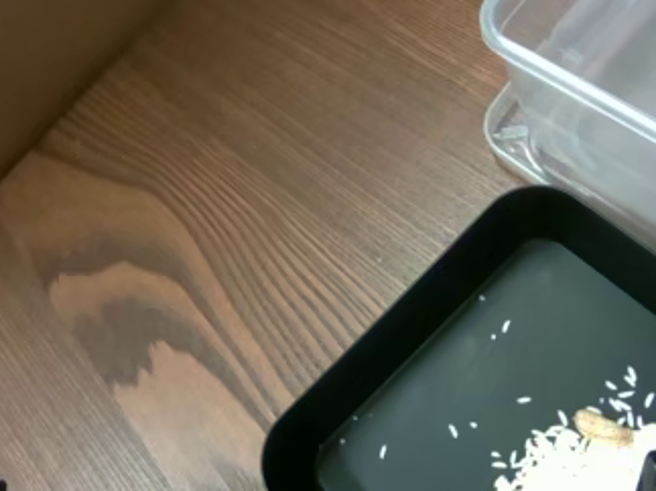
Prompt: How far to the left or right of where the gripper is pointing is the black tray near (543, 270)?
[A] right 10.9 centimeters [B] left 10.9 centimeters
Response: A

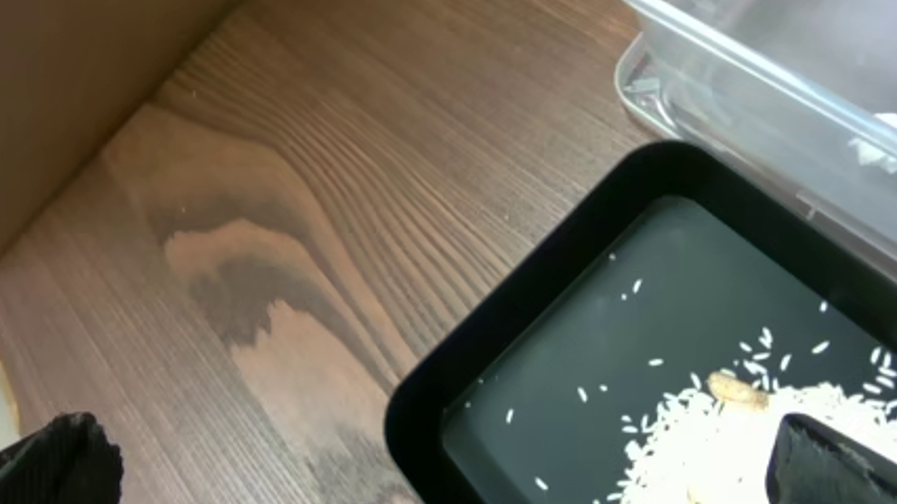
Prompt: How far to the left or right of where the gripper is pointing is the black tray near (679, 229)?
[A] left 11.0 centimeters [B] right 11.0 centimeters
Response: B

